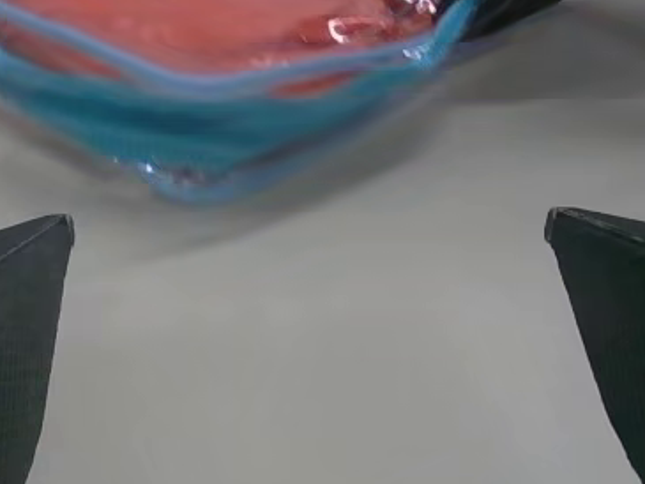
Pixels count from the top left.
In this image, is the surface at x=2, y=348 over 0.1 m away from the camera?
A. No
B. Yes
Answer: A
